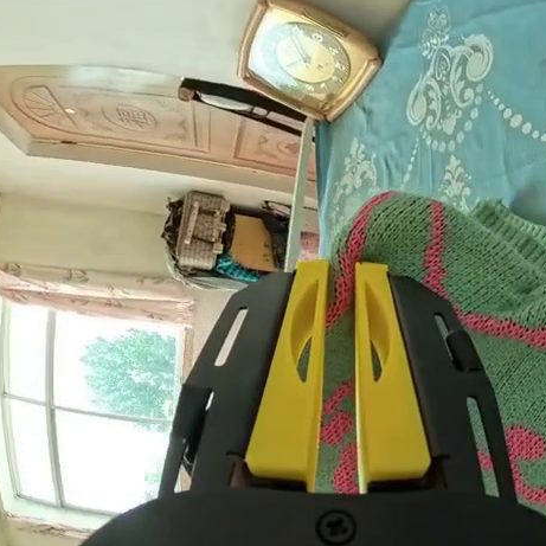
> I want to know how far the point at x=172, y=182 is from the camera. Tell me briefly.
The depth is 2.04m.
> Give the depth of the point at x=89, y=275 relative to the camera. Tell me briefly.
That's 2.62m.
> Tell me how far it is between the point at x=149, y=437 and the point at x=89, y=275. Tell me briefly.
I'd say 1.59m.
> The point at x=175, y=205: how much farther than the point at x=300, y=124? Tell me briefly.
Approximately 1.08m.
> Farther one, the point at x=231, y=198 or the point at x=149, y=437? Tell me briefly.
That would be the point at x=149, y=437.
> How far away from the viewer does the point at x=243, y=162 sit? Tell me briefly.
Depth: 1.83m.
